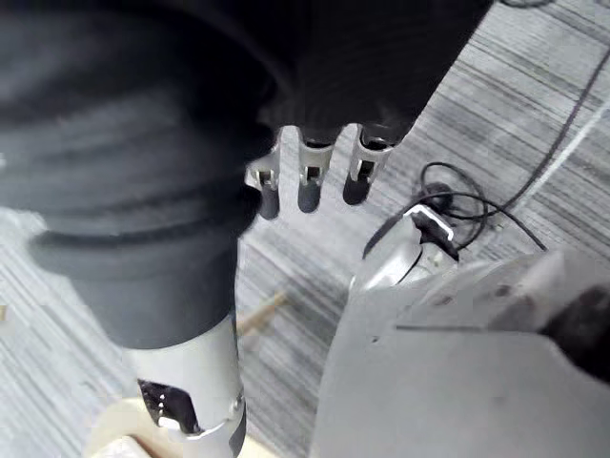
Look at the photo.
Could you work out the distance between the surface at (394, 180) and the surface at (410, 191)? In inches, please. Around 1.5 in.
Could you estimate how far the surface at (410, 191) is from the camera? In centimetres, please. 55.4 cm.
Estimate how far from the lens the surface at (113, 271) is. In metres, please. That's 0.050 m.
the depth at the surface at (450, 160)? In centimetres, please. About 52.4 cm.
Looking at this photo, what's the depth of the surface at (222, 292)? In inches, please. It's roughly 2.6 in from the lens.
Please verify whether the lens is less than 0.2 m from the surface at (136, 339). Yes
